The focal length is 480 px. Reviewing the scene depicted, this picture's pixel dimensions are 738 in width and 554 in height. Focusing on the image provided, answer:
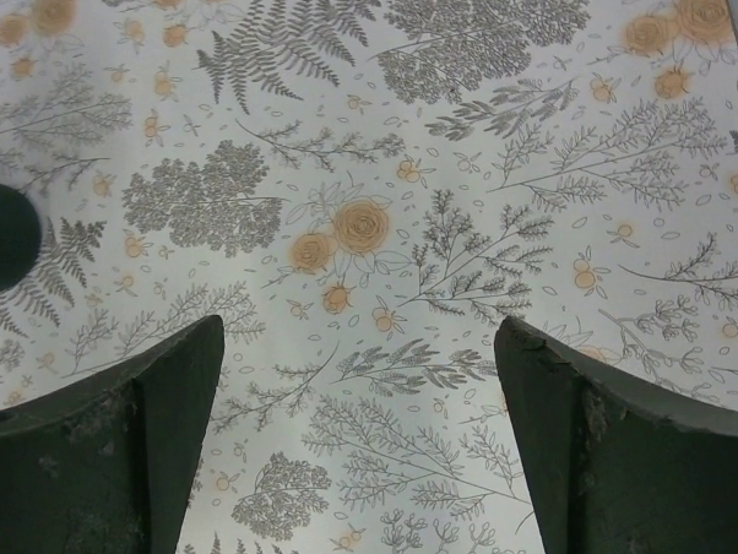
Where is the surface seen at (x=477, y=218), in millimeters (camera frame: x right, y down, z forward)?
(76, -41, 336)

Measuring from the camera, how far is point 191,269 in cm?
36.2

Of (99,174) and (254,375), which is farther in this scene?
(99,174)

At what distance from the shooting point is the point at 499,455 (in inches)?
12.62

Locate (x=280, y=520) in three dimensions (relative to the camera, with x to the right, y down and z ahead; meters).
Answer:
(-0.063, 0.171, 0.336)

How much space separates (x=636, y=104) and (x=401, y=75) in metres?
0.165

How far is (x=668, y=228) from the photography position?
0.319m

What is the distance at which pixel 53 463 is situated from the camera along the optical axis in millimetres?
69

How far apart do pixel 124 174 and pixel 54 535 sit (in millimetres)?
361

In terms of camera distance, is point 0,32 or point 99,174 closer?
point 99,174

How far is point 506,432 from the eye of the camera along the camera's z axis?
32.1cm

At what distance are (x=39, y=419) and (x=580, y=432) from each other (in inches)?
3.77

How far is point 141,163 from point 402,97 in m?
0.210

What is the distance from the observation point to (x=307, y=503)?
335 millimetres

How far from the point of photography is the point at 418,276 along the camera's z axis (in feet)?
1.110

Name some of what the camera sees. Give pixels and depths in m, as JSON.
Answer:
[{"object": "floral tablecloth", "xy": [465, 124], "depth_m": 0.344}, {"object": "grey fern", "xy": [281, 38], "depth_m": 0.369}]

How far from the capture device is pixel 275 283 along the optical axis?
0.352 m

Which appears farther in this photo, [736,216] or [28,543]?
[736,216]
